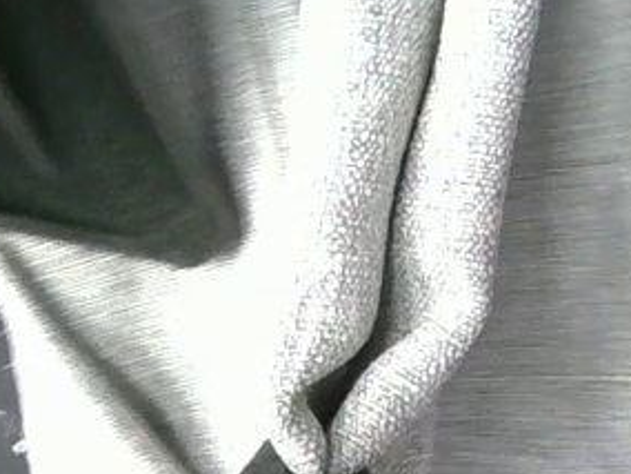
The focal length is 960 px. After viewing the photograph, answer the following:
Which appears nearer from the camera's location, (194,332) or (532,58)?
(532,58)

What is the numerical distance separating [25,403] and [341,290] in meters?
0.104

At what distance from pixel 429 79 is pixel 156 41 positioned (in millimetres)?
60

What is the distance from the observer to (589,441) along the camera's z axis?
162 mm

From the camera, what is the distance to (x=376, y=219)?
5.64 inches

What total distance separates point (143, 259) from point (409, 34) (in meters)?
0.066

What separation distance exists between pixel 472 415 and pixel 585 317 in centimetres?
2.7

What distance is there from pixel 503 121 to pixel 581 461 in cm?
6.1

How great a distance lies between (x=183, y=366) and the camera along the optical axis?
0.643 feet

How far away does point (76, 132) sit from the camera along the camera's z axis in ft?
0.526

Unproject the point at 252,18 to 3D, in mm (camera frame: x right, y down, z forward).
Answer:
(-11, -39, 179)

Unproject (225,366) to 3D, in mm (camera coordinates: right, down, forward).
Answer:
(-18, 26, 191)

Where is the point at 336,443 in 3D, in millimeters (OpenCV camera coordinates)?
(3, 30, 137)

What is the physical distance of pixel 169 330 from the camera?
0.643ft

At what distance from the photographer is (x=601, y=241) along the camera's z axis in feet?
0.515

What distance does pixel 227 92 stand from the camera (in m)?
0.182

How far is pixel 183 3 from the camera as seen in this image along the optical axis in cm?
18.4

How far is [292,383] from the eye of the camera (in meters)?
0.141

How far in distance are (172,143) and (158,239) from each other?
0.018 meters
